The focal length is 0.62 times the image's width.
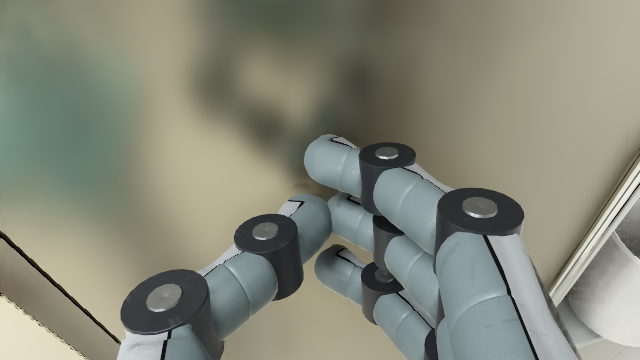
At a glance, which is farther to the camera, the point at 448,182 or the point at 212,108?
the point at 448,182

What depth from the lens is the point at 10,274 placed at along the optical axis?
0.242 m

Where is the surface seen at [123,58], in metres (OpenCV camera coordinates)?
(-0.045, -0.028, 0.091)

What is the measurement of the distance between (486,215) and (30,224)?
5.35 inches

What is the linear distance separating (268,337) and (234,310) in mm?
127

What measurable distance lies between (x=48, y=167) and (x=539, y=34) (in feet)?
0.446

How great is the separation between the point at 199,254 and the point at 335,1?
0.333 feet

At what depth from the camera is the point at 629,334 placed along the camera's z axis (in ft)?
0.846

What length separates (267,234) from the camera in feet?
0.329

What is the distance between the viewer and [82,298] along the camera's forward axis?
0.163 meters

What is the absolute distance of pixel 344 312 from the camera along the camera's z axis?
19.4 centimetres

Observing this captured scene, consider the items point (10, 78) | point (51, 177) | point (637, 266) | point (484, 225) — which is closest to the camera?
point (484, 225)

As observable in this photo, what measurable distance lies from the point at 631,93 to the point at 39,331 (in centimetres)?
34.2

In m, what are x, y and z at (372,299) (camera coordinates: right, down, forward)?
(0.015, 0.033, 0.112)

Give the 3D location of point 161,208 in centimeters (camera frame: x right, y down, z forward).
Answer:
(-5.1, 0.9, 12.8)

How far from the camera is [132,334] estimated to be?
7.7 cm

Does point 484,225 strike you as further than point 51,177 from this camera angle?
No

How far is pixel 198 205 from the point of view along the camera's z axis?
0.423 feet

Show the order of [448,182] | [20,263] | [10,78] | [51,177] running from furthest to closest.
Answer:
1. [20,263]
2. [448,182]
3. [51,177]
4. [10,78]

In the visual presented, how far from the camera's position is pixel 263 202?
13.1 centimetres

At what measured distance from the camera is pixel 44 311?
0.267m

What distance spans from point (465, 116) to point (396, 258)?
48 mm

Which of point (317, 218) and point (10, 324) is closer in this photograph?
point (317, 218)
